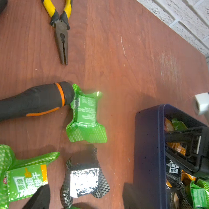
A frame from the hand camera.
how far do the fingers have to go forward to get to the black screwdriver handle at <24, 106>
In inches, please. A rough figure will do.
About 3 in
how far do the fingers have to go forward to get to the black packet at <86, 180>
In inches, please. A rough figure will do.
About 2 in
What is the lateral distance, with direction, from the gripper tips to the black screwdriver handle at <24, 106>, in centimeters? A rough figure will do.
7 cm to the left
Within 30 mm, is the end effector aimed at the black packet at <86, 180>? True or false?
False
